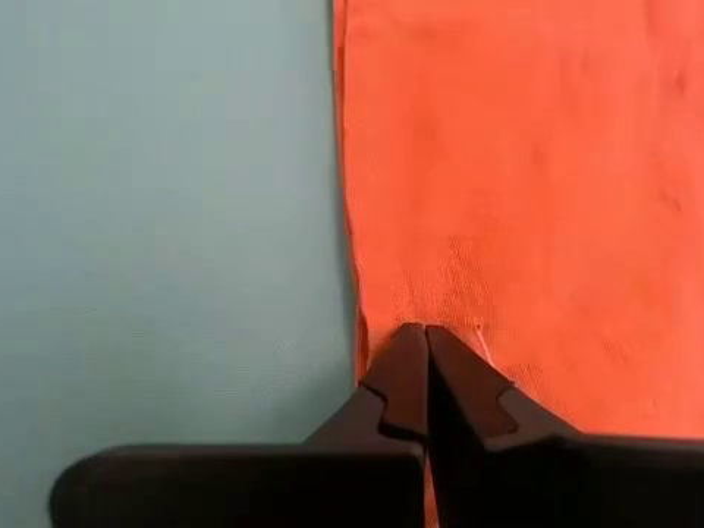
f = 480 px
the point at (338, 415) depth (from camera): 2.6 inches.
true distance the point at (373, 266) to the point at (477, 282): 1.1 inches.
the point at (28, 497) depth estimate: 3.6 inches.
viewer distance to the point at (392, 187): 4.7 inches.
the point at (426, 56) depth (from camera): 5.0 inches.
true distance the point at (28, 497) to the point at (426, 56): 5.2 inches.
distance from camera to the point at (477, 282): 4.7 inches.
